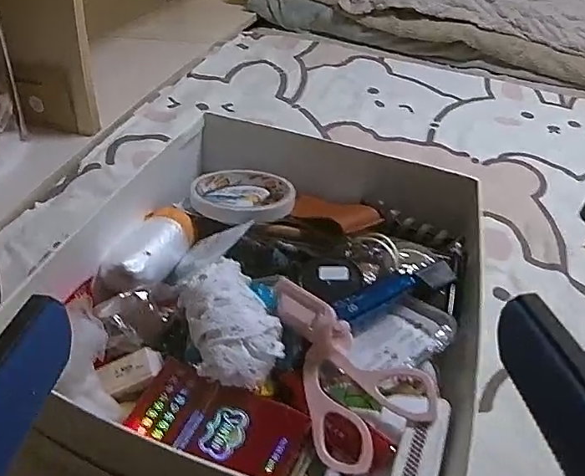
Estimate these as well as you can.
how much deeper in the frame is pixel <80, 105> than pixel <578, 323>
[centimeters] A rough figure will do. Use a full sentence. Seen from the camera, pixel <80, 105> lies further off than pixel <578, 323> by about 12 cm.
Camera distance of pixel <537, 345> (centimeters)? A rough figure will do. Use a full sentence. Pixel <537, 345> appears at a camera distance of 10 cm.
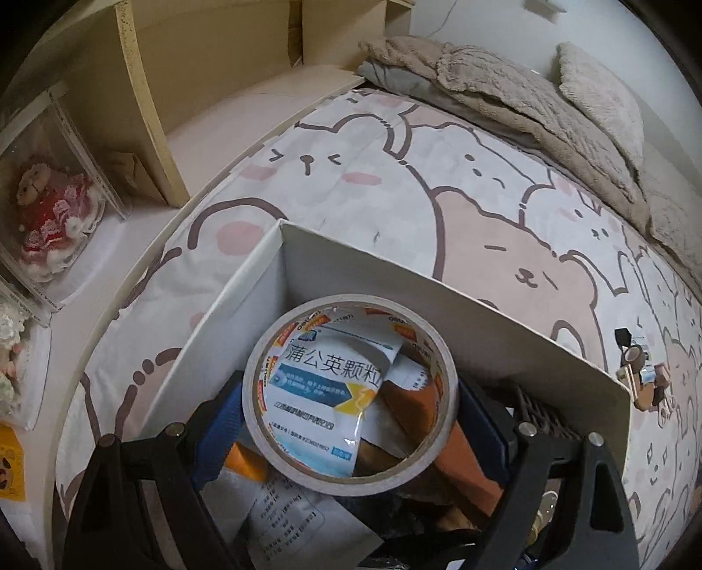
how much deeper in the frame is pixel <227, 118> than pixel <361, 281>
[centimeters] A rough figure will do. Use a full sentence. Seen from the camera, pixel <227, 118> lies further off than pixel <361, 281> by about 22 cm.
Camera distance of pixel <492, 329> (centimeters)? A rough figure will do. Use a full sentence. Pixel <492, 329> appears at a camera distance of 12 cm.
